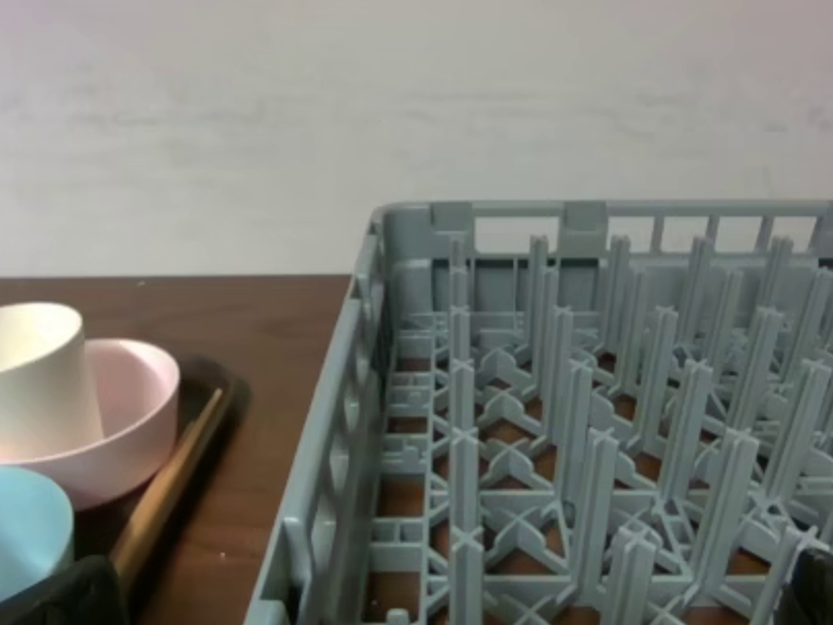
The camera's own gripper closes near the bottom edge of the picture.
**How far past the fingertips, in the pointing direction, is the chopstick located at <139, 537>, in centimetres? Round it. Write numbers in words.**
Eighteen centimetres

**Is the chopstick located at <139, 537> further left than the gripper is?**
Yes

